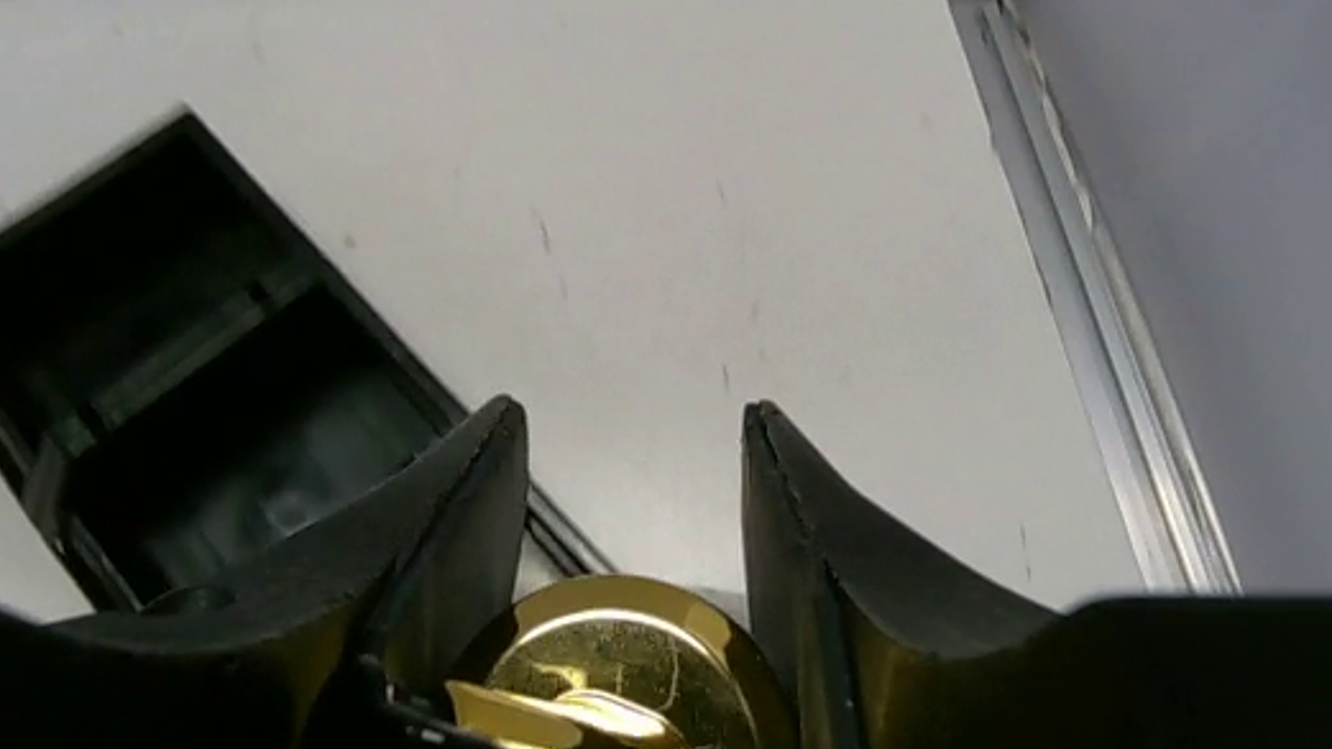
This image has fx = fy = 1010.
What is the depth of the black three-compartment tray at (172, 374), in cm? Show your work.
True size: about 18.5 cm
Edge pixels: (6, 477), (329, 261)
Size in the image = sqrt((329 - 6)^2 + (477 - 261)^2) = 389 px
Distance from the camera = focal length * true size / size in the image = 1010 * 18.5 / 389 = 48.0 cm
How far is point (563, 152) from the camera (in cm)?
60.1
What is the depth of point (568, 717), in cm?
9.5
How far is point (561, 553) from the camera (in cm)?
48.8
